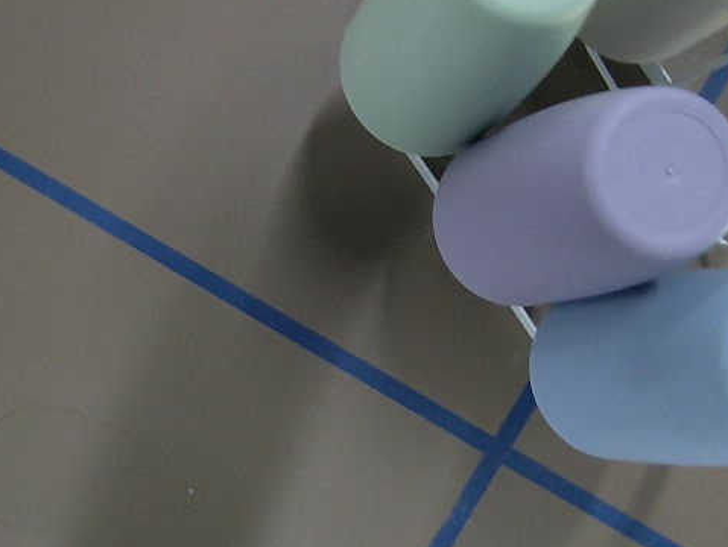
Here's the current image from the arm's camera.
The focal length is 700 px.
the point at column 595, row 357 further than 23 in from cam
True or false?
False.
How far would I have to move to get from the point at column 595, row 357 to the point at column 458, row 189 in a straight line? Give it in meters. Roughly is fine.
I'd say 0.08 m.
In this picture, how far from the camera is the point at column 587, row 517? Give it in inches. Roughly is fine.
The point at column 587, row 517 sits about 14 in away.
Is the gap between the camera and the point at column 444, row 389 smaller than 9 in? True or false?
False.
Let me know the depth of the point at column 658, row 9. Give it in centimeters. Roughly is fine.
The point at column 658, row 9 sits about 29 cm away.
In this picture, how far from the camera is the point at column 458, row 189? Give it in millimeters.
I'd estimate 280 mm.
